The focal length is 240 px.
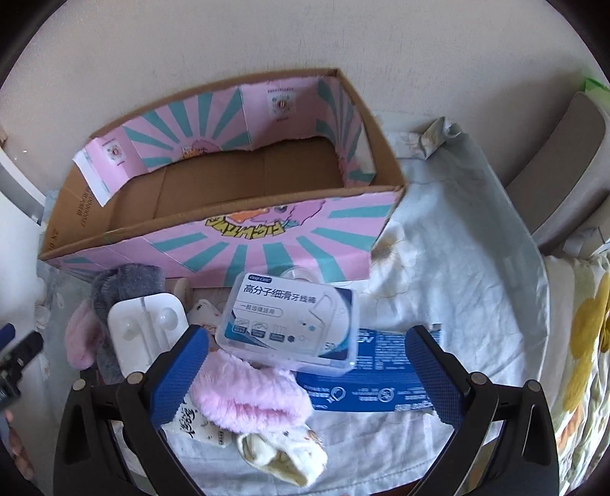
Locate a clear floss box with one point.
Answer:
[290,324]

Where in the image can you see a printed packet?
[195,424]

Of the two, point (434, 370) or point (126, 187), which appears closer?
point (434, 370)

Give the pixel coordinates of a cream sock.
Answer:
(282, 454)

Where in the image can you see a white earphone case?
(147, 328)

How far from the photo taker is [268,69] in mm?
186

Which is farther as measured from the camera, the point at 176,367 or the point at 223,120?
the point at 223,120

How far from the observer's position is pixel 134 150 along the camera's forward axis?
0.211m

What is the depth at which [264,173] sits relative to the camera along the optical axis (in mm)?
232

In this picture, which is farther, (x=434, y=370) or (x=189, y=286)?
(x=189, y=286)

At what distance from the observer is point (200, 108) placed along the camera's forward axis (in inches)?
7.58

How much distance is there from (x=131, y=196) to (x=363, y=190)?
26.3 centimetres

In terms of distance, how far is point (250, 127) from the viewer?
0.744ft

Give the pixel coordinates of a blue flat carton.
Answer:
(374,378)

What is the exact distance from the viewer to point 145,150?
0.712 ft

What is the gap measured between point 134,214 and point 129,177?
80 mm

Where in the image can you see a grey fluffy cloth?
[122,286]

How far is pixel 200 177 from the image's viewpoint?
0.226 m

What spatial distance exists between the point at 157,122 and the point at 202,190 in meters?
0.105

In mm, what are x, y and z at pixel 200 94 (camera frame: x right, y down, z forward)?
(-107, -165, 178)

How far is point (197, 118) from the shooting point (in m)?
0.203

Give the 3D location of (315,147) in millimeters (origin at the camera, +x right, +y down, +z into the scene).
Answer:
(12, -125, 250)

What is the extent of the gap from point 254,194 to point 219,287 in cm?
9.6
